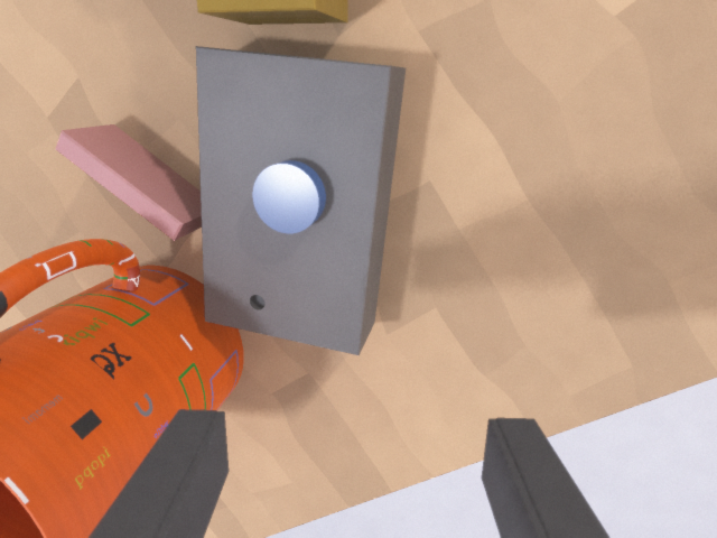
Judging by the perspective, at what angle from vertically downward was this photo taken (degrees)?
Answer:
26°.
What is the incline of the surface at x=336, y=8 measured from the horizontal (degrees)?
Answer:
90°.
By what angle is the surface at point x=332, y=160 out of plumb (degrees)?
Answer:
90°.
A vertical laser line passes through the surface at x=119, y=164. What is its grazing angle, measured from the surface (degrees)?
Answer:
0°.
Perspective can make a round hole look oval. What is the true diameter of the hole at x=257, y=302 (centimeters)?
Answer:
0.7 cm.
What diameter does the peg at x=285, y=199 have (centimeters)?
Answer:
2.4 cm.
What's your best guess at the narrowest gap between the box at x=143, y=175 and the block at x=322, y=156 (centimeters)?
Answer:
0.7 cm.
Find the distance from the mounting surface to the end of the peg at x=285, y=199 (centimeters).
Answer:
0.7 cm.
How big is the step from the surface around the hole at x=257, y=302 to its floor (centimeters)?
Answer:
0.4 cm.
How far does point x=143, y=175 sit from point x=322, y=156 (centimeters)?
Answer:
8.0 cm.
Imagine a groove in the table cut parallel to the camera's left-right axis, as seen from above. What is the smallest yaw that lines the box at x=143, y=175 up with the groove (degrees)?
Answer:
35°.
